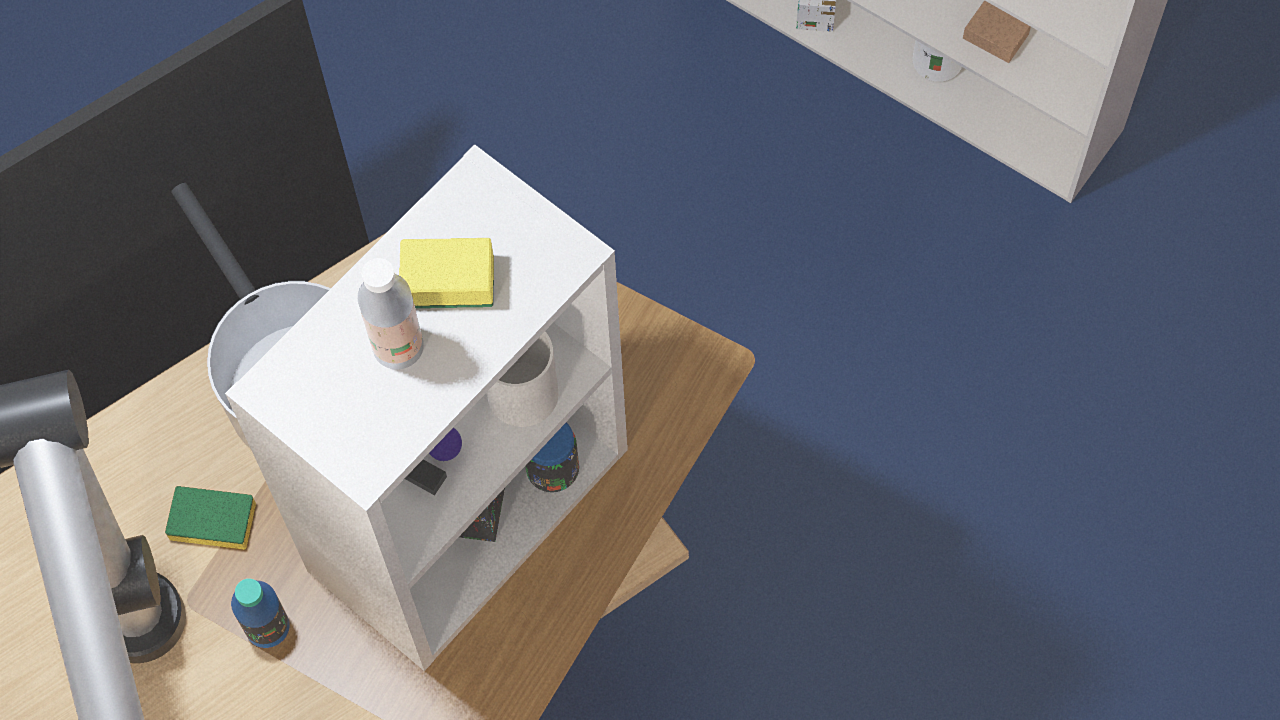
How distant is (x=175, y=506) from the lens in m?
2.802

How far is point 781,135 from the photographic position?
3.896 metres

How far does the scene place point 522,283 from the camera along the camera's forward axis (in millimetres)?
2343

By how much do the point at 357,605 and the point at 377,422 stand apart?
0.496 meters

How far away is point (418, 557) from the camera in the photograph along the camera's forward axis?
2501 mm

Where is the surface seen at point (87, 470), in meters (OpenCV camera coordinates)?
(-0.585, 0.117, 2.452)

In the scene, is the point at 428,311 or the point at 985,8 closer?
the point at 428,311

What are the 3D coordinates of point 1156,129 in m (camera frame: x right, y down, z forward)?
(0.866, -0.387, 3.886)

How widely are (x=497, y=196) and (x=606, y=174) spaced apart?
1497mm

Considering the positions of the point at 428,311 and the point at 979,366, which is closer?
the point at 428,311

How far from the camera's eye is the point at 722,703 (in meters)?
3.495

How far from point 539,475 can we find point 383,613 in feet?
0.857

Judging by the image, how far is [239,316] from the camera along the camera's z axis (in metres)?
2.833

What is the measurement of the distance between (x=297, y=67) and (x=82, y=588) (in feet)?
3.205

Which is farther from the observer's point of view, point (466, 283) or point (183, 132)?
point (183, 132)

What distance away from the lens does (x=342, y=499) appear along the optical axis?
2.286 m

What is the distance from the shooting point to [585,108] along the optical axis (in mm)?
3925
